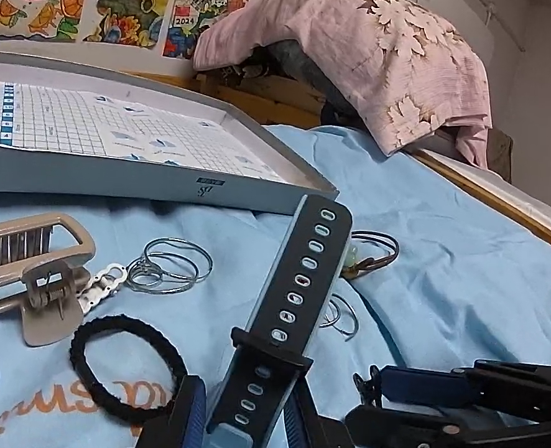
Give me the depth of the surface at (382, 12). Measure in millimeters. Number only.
654
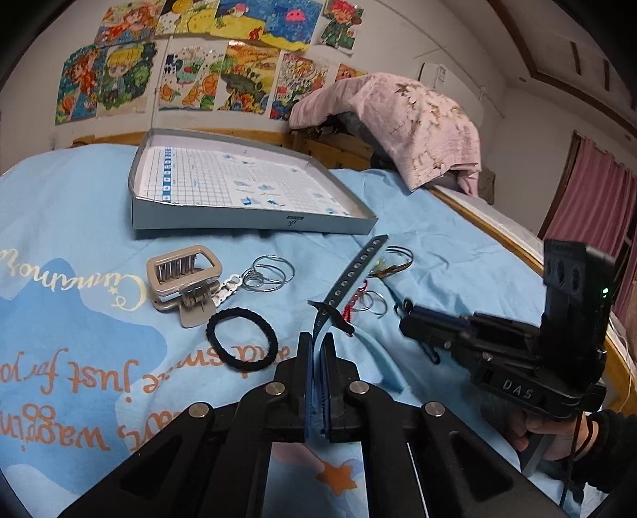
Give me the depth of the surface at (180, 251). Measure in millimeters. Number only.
178
